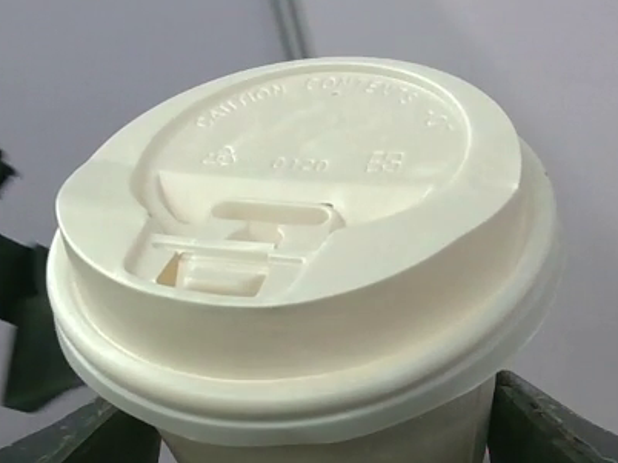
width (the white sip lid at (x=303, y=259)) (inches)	3.2
